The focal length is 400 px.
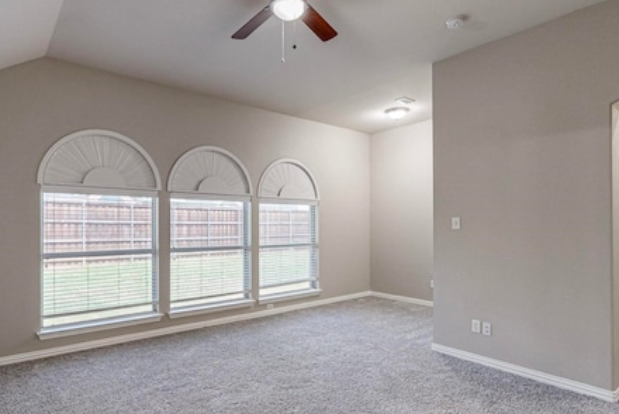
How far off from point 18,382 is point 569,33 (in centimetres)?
534

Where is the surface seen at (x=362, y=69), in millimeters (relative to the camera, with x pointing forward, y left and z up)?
(4414, -578, 1489)

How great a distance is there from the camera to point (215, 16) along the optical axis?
3.30 m

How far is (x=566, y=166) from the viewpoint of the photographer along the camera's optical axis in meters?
3.23

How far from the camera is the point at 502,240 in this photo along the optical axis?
3.60 meters

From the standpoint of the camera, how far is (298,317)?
5.51 m

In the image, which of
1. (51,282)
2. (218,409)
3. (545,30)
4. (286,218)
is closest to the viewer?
(218,409)

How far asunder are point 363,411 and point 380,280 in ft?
14.2

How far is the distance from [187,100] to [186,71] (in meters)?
0.67

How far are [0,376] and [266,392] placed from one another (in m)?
2.35

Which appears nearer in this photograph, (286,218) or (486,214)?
(486,214)

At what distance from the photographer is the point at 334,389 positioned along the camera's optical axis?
314cm

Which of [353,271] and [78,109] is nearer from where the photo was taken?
[78,109]

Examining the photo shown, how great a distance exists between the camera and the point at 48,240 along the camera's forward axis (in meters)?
4.01

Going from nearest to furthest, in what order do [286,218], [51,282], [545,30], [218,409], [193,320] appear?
[218,409], [545,30], [51,282], [193,320], [286,218]

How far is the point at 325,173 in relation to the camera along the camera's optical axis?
6555mm

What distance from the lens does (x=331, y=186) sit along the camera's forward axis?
6637mm

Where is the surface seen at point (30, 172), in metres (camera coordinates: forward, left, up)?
(3.92, 2.73, 0.33)

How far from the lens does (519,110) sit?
3.53 m

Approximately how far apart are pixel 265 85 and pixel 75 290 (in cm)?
309

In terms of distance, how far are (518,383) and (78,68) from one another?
203 inches

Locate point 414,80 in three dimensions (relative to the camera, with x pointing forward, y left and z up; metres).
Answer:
(4.72, -1.23, 1.46)

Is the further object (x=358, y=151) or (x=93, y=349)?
(x=358, y=151)
